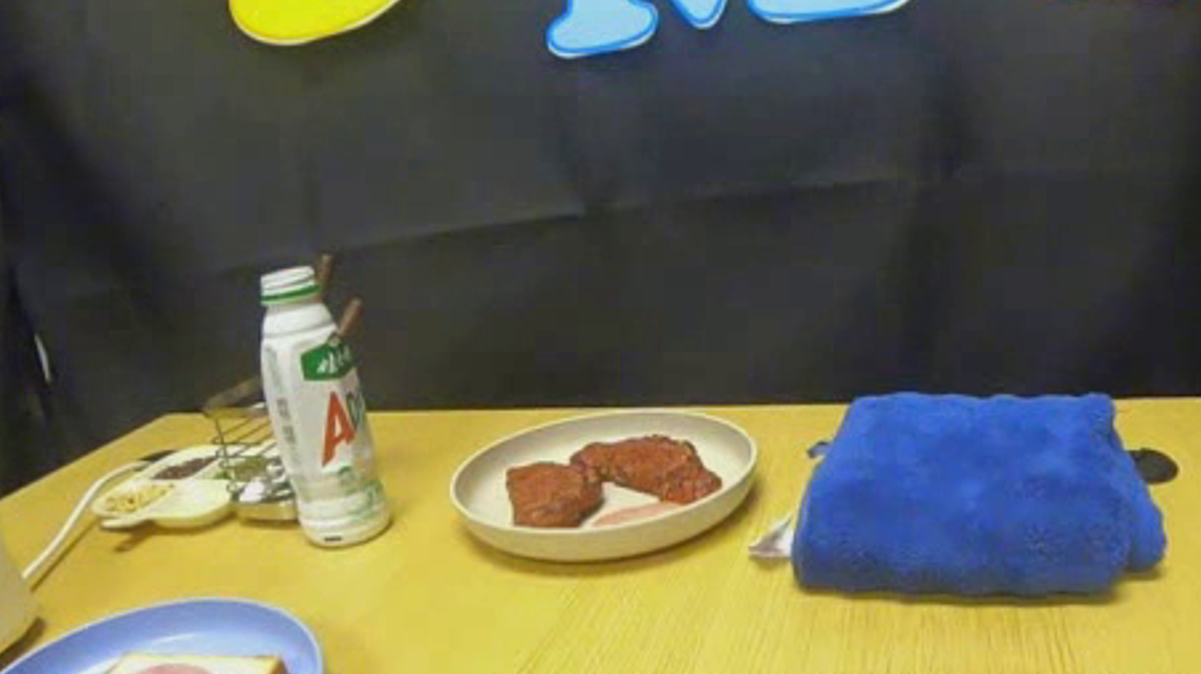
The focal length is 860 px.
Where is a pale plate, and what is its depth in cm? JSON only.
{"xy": [611, 539], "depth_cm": 48.6}
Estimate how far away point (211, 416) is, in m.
0.581
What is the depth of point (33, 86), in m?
0.795
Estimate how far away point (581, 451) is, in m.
0.650
